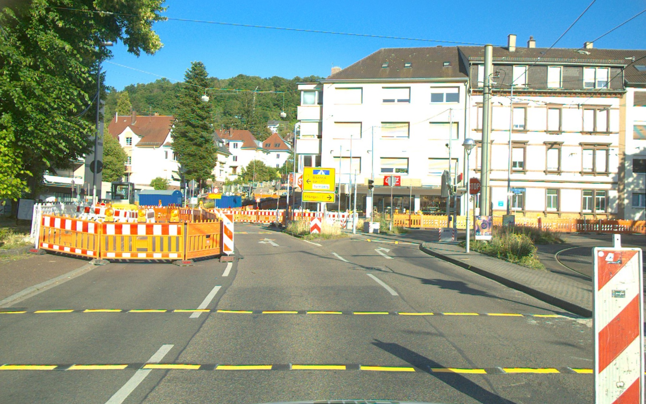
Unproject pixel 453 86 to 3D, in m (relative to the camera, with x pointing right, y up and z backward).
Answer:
(10.80, 9.30, -47.07)

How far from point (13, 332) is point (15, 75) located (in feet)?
35.6

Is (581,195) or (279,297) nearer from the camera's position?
(279,297)

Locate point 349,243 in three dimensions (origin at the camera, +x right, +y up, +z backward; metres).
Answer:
(0.90, -1.82, -23.16)

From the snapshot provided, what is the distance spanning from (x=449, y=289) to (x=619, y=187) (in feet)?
139

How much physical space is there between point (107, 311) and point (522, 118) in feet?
146

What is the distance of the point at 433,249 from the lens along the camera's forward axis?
19.6m

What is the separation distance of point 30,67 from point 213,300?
38.5 ft

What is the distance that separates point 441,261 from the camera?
16.1 metres

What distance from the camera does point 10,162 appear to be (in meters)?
16.0

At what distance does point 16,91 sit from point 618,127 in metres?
46.3

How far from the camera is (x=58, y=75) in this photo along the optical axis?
17.1 meters

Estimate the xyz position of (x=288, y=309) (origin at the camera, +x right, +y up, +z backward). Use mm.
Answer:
(-597, -1584, -8175)

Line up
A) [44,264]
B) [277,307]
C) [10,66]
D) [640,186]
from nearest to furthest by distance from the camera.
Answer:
[277,307] → [44,264] → [10,66] → [640,186]

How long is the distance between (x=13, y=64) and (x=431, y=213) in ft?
123

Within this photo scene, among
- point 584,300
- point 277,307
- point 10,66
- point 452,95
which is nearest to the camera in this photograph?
point 277,307

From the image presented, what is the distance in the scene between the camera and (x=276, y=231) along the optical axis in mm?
31403

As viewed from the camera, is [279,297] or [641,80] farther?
[641,80]

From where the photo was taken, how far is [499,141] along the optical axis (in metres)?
46.7

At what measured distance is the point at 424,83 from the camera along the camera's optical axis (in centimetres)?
4751

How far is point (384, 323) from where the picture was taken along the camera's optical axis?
7326 mm

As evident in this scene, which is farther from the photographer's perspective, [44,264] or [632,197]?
[632,197]

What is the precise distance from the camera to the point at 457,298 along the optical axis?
9399 millimetres
